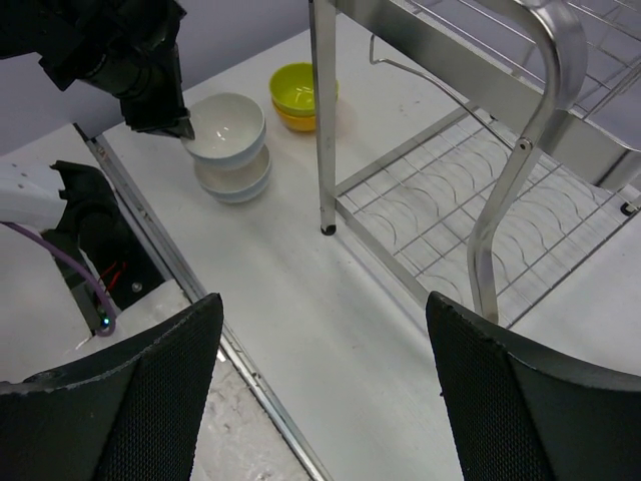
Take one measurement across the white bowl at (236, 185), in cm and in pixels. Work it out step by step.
Actual size ≈ 10.2 cm
Opposite edges: (201, 186), (269, 170)
Apparent size = sqrt((269 - 201)^2 + (186 - 170)^2) = 70 px
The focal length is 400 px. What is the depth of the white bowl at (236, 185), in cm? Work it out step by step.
Distance = focal length * actual size / apparent size = 400 * 10.2 / 70 = 58.3 cm
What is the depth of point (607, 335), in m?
0.505
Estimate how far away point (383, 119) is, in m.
0.702
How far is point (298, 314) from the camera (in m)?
0.534
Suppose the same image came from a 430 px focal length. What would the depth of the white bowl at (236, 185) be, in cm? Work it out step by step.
Distance = focal length * actual size / apparent size = 430 * 10.2 / 70 = 62.7 cm
